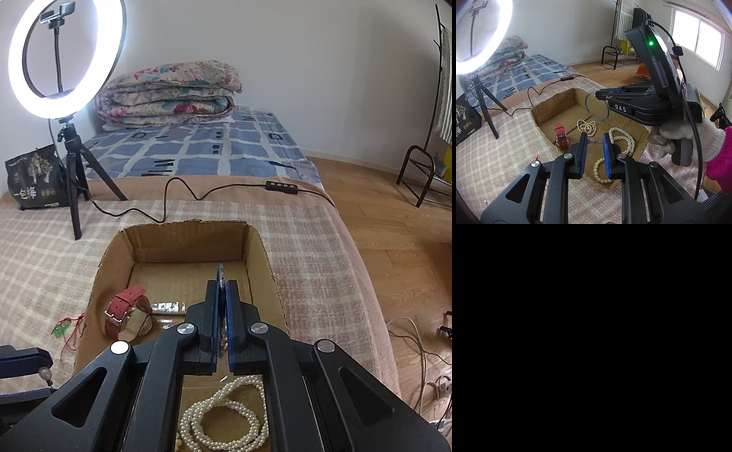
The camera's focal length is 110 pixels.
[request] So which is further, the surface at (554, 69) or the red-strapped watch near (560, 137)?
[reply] surface at (554, 69)
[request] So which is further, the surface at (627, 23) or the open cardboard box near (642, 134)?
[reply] surface at (627, 23)
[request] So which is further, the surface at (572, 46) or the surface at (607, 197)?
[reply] surface at (572, 46)
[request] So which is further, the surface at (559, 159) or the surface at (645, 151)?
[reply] surface at (645, 151)
